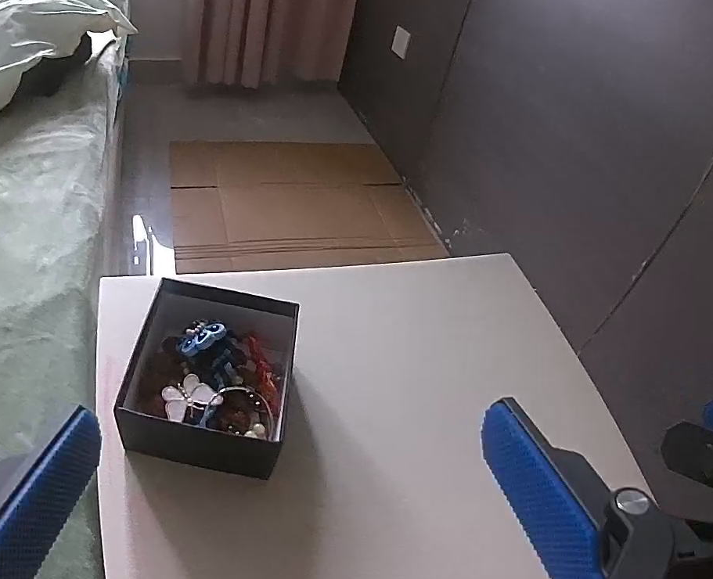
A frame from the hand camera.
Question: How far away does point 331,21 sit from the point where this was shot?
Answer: 157.7 centimetres

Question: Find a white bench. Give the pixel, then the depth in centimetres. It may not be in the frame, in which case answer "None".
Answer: 410,396, 39.7 centimetres

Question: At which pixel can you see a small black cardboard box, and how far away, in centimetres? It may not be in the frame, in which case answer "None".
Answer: 207,447, 28.2 centimetres

